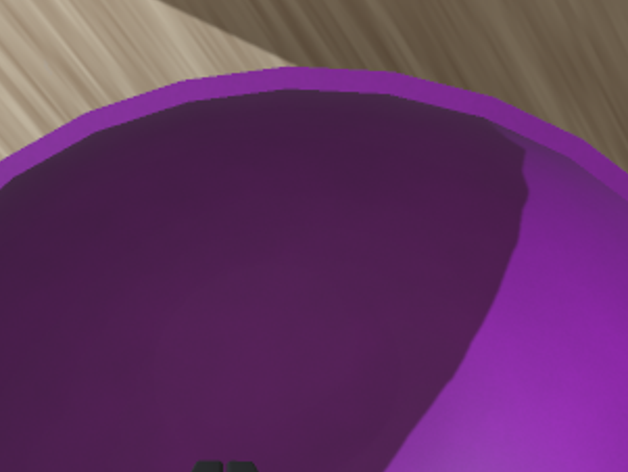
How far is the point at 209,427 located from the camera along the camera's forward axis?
0.196m

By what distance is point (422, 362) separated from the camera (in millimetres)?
194

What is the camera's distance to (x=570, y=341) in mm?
168

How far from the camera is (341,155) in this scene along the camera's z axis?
0.156 m
